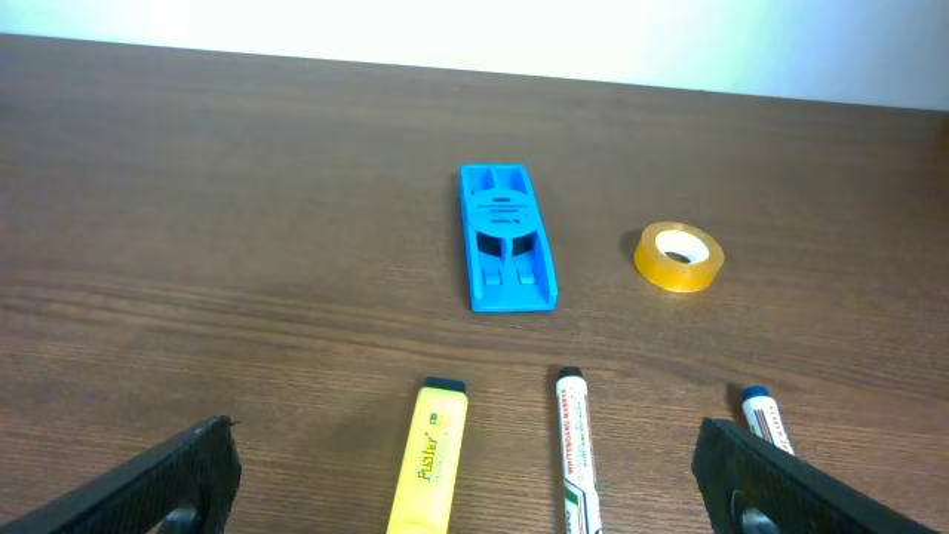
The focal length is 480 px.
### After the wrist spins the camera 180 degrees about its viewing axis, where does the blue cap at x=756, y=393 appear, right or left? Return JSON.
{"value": "left"}

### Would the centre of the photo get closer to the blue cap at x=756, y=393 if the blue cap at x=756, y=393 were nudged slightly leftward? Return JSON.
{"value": "yes"}

